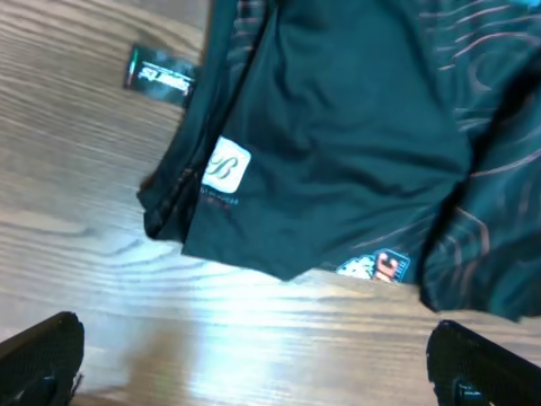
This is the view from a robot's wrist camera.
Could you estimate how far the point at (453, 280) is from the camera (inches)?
It's about 12.4 inches away.
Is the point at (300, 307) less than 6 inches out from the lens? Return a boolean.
False
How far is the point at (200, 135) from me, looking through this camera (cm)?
25.3 centimeters or so.
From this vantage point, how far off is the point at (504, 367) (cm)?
The point at (504, 367) sits about 6.9 centimeters away.
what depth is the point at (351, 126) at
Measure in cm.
Looks like 25.8 centimeters.
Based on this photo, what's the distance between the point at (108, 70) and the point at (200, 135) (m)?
approx 0.073 meters
